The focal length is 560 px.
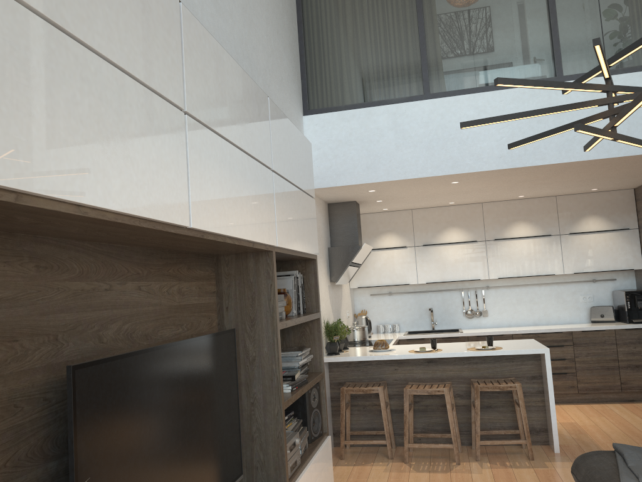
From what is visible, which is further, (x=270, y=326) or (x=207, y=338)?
(x=270, y=326)

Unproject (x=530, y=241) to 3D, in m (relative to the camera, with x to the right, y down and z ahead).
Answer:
(2.52, 0.01, 6.71)

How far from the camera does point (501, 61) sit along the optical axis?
4943mm

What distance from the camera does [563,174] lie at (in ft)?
17.4

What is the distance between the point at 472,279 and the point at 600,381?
1776mm

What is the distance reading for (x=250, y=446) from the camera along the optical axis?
108 inches

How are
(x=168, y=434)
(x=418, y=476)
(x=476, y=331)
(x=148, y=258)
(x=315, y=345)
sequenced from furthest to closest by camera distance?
(x=476, y=331)
(x=418, y=476)
(x=315, y=345)
(x=148, y=258)
(x=168, y=434)

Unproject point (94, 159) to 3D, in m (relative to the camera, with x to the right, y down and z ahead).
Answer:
(-0.54, -0.19, 1.33)

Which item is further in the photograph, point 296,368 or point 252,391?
point 296,368

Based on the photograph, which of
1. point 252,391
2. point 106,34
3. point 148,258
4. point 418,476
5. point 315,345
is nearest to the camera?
point 106,34

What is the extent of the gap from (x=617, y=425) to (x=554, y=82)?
14.2 feet

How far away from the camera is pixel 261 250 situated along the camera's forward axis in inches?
105

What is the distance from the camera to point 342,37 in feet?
17.3

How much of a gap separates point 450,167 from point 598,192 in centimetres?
272

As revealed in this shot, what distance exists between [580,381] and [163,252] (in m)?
5.52

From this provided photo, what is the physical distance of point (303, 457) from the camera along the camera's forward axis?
10.3 feet

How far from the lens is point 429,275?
693 centimetres

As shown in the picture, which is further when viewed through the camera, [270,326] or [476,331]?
[476,331]

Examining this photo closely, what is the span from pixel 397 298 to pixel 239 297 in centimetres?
475

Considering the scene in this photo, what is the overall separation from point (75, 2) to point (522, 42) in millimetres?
4472

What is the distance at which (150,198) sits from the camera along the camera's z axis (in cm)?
158

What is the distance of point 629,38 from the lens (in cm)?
474

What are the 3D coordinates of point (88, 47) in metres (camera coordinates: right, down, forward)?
(-0.57, -0.47, 1.36)
